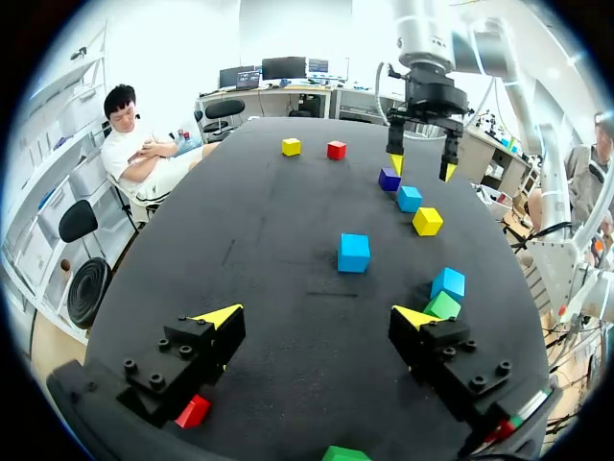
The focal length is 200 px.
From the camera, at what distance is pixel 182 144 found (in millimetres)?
1404

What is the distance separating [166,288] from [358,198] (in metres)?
0.306

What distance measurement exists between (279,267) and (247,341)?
0.090m

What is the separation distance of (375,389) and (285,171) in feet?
1.191

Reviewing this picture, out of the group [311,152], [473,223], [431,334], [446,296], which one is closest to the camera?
[431,334]

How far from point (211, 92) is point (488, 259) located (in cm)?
319.1

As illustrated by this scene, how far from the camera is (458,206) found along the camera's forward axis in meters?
0.333

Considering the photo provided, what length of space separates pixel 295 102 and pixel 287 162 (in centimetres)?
246.5

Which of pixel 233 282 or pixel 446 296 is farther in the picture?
pixel 233 282

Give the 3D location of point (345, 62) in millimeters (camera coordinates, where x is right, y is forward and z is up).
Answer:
(389, 1928, 2269)

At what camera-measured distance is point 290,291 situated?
0.663 ft

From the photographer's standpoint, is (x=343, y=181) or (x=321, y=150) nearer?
(x=343, y=181)

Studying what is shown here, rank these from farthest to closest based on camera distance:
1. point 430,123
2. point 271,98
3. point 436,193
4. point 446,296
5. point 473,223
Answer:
point 271,98, point 436,193, point 473,223, point 430,123, point 446,296

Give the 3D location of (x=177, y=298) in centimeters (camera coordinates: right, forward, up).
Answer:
(-15.5, 18.0, -7.1)

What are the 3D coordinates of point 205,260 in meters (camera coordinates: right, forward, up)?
(-0.135, 0.219, -0.031)

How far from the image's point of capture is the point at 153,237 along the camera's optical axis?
0.776 ft

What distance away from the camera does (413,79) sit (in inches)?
7.94

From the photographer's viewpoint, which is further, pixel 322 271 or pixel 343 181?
pixel 343 181

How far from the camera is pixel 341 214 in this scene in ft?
0.946

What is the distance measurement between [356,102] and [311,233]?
107.69 inches

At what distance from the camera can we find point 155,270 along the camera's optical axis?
0.200 metres

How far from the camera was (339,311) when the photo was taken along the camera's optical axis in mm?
189

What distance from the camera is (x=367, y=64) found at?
6.218 ft
